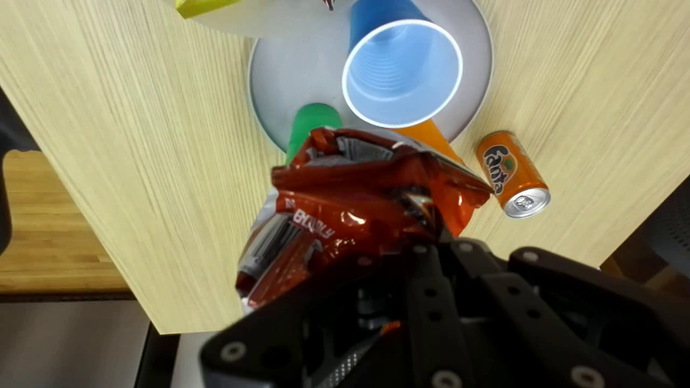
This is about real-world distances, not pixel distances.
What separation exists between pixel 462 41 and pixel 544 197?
0.195m

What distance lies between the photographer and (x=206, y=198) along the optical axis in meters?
0.548

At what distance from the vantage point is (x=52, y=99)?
0.423m

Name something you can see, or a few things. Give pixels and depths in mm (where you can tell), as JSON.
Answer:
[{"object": "grey plate", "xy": [299, 76], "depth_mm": 424}, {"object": "green cup", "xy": [315, 118], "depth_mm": 427}, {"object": "blue cup", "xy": [402, 76], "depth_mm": 383}, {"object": "orange cup", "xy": [430, 136]}]

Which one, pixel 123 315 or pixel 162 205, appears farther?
pixel 123 315

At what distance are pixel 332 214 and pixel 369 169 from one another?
0.077 feet

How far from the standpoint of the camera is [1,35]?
0.373 metres

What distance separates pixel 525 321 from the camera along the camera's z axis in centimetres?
8.7

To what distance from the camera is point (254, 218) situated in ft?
1.915

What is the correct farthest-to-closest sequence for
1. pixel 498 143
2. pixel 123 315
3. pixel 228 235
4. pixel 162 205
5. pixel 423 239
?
pixel 123 315 → pixel 228 235 → pixel 162 205 → pixel 498 143 → pixel 423 239

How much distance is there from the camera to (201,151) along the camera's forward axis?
48.9 cm

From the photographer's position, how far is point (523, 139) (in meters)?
0.511

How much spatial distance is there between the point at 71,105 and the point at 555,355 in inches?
19.99

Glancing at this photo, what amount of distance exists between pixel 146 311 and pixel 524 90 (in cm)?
75.3

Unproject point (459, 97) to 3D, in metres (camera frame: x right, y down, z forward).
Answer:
(0.128, -0.112, 0.456)

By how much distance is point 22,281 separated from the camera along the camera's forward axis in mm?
1955

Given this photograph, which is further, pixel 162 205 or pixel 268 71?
pixel 162 205

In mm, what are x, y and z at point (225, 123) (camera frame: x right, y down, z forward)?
(-143, -82, 463)
